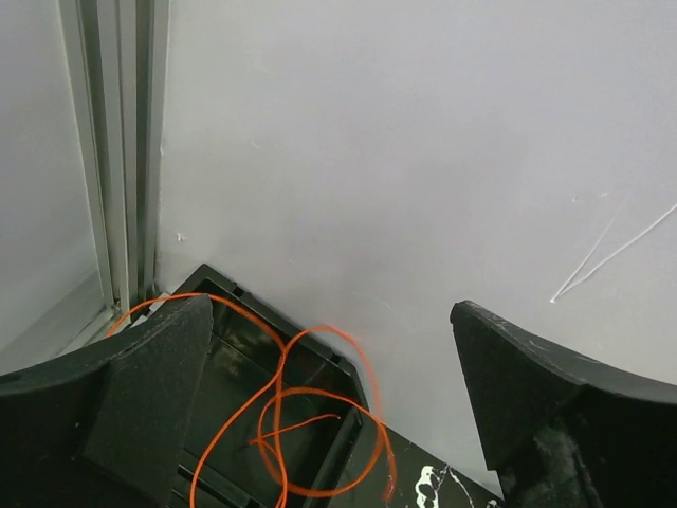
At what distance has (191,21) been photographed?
183mm

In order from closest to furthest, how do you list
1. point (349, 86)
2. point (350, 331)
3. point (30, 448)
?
point (30, 448)
point (349, 86)
point (350, 331)

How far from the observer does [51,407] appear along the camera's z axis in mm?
66

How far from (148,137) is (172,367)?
0.555 feet

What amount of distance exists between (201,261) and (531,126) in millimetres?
251

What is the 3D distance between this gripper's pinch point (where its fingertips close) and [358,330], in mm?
148

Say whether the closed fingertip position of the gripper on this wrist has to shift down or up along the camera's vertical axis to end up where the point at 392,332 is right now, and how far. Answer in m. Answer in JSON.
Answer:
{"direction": "down", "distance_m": 0.031}

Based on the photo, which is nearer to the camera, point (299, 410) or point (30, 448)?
point (30, 448)

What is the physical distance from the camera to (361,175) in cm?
20.0

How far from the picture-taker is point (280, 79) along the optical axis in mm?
184

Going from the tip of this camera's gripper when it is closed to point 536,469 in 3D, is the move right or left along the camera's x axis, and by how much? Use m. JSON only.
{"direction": "right", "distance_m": 0.044}

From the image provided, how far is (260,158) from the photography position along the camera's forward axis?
22.1 cm

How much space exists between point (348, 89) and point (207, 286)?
0.195 meters

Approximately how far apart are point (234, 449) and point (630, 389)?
1.001 feet

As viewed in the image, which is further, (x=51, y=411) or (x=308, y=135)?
(x=308, y=135)

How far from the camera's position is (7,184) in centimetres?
19.9

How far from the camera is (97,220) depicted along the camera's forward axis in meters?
0.277

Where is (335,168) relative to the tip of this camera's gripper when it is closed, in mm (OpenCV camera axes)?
(0, -63, 55)

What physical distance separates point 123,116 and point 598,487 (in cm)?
23.9

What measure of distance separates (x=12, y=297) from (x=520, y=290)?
296 millimetres

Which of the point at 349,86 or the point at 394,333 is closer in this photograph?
the point at 349,86

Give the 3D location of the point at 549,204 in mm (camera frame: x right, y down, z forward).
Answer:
(86, -22, 168)

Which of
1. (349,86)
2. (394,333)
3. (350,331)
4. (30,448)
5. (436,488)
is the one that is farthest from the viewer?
(436,488)

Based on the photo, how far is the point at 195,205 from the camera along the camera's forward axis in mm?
276

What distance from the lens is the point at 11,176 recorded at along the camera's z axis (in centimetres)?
19.7

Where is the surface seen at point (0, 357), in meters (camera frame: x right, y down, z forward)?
(-0.230, 0.067, 0.276)

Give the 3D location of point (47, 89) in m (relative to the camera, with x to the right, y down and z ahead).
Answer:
(-0.134, -0.077, 0.187)
